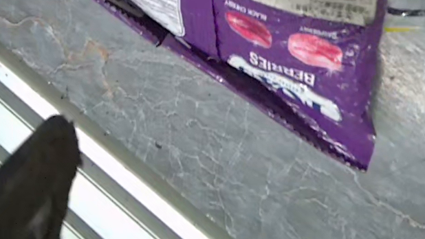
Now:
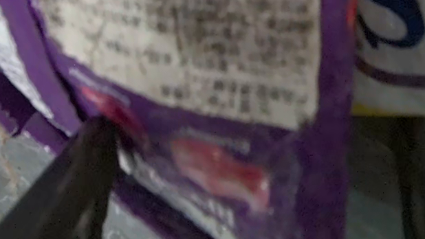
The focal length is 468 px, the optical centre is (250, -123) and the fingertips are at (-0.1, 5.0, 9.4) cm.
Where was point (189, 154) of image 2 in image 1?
[299, 43]
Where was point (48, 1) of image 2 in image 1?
out of view
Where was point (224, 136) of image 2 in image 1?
[324, 30]
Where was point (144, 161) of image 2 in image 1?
[258, 55]
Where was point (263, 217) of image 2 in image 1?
[335, 75]
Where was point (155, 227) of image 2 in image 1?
[252, 98]
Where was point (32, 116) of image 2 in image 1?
[167, 35]
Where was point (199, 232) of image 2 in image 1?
[280, 97]
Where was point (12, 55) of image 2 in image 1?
out of view
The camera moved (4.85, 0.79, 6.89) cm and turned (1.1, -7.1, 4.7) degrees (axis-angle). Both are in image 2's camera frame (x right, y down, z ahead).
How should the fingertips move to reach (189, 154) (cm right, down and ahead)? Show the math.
In image 1: (299, 43)
Lens distortion: small
With the camera's turn undone = (299, 43) rotated by (-1.1, 7.1, -4.7) degrees = (374, 50)
Disparity in x = 374 - 189 = 185 px
Pixels from centre = 374 - 250 = 124 px
Depth = (focal length × move right - pixels from centre × move ahead) / disparity = (468 × 4.85 - 124 × 6.89) / 185 = (2269.8 - 854.36) / 185 = 1415.44 / 185 = 7.7 cm
Right of the camera ≈ -1.0 cm
Down from the camera ≈ 4.3 cm
From the fingertips = (right, down, depth) - fingertips = (-1.0, 4.3, 7.7) - (-0.1, 5.0, 9.4) = (-0.9, -0.7, -1.7) cm
Between the fingers? maybe
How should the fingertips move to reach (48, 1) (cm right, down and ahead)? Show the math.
In image 1: out of view, so can't triangulate
Depth by eye ≈ 7.9 cm
Right of the camera = (x - centre x) × depth / focal length = (48 - 250) × 7.9 / 468 = -3.4 cm
Down from the camera = (y - centre y) × depth / focal length = (1 - (-123)) × 7.9 / 468 = 2.1 cm
From the fingertips = (right, down, depth) - fingertips = (-3.4, 2.1, 7.9) - (-0.1, 5.0, 9.4) = (-3.3, -2.9, -1.5) cm
Between the fingers? no
